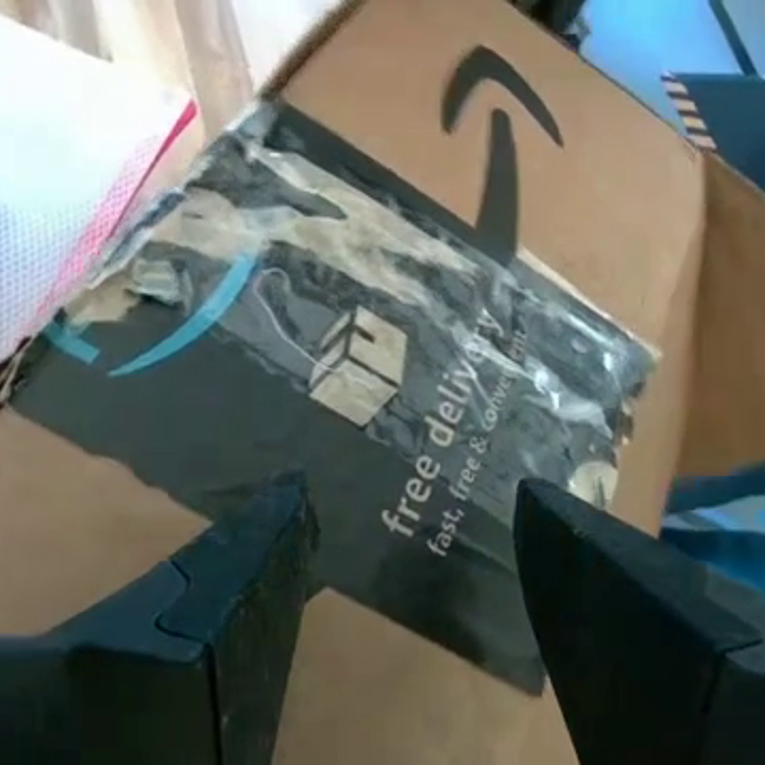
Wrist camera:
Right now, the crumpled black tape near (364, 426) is 2 cm from the gripper tips.
